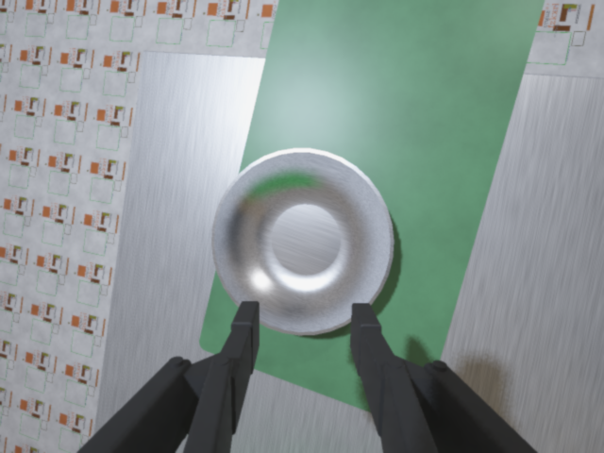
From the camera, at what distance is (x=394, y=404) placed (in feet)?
0.294

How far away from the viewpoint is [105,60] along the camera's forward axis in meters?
1.199

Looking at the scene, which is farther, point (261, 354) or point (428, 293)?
point (261, 354)

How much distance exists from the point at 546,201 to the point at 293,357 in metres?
0.286

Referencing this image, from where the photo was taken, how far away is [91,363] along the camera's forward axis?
1237 mm

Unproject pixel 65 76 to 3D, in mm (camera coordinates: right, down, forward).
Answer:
(-909, -575, 1239)

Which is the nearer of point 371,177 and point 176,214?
point 371,177

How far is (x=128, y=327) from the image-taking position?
388 millimetres

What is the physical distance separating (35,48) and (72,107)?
0.973 ft

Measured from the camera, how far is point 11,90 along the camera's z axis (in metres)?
1.296

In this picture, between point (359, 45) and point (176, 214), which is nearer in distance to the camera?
point (359, 45)

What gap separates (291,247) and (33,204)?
1.423 m

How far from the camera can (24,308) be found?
4.272 feet

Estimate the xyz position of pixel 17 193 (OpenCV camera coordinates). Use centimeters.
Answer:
(-114.8, -13.1, 129.9)

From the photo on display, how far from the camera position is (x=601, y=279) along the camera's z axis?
0.283 metres

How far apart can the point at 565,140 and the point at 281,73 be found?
10.85 inches

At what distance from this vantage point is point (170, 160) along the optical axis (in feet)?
1.221
